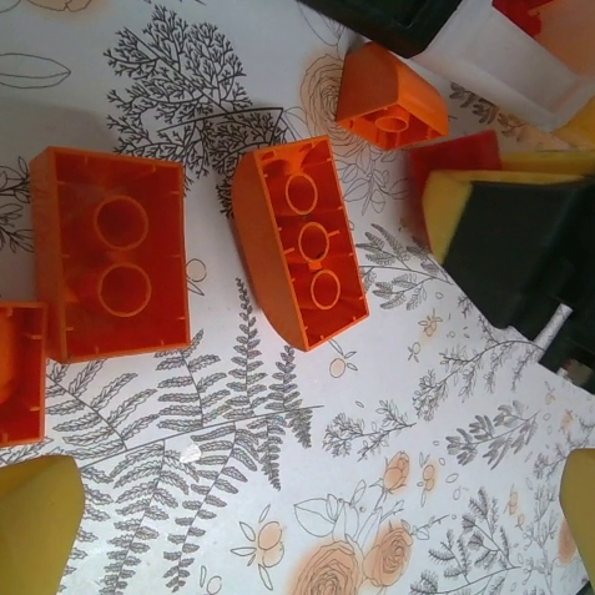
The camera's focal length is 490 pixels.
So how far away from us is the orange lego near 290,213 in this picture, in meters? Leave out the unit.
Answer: 0.155
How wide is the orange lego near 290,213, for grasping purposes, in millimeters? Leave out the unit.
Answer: 36
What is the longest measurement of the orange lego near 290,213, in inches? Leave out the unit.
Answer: 2.5
